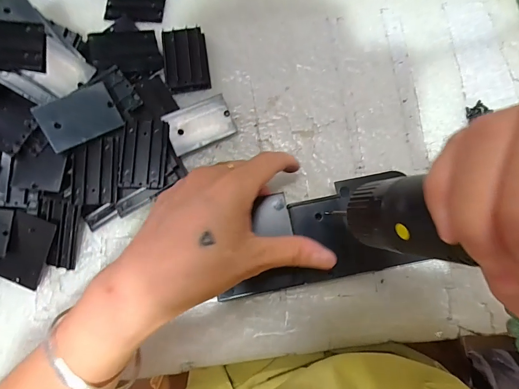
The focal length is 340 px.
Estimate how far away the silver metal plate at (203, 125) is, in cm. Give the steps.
Endpoints: (169, 137), (230, 112)
Physical size ≈ 5.7 cm
Apparent size = √((230 − 169)² + (137 − 112)²) = 66 px
Depth = focal length × physical size / apparent size = 340 × 5.7 / 66 = 29.4 cm
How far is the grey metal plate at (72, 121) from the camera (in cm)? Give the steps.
Endpoints: (42, 132), (113, 101)
Physical size ≈ 6.0 cm
Apparent size = √((113 − 42)² + (132 − 101)²) = 77 px
Depth = focal length × physical size / apparent size = 340 × 6.0 / 77 = 26.5 cm
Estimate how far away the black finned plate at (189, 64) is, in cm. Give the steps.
Endpoints: (181, 29), (189, 92)
Physical size ≈ 5.6 cm
Apparent size = √((189 − 181)² + (92 − 29)²) = 64 px
Depth = focal length × physical size / apparent size = 340 × 5.6 / 64 = 29.7 cm
